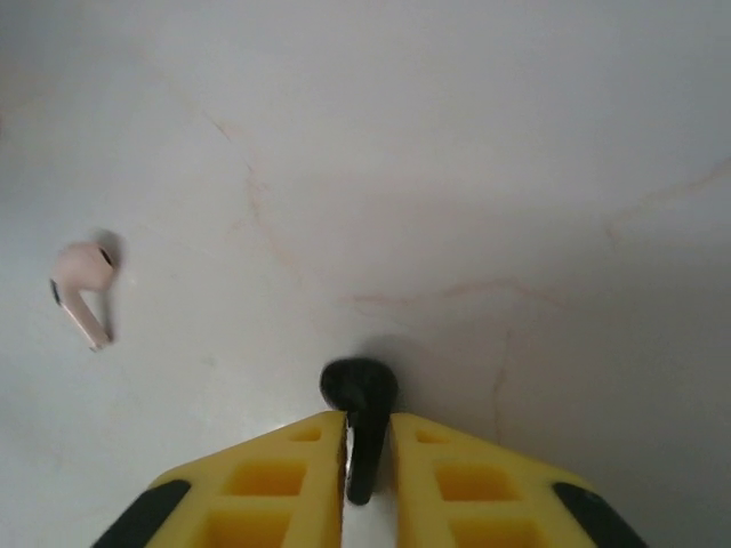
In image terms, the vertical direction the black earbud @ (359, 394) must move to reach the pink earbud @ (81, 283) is up.
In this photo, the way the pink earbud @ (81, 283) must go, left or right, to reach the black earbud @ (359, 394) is right.
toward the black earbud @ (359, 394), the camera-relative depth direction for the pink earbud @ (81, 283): closer
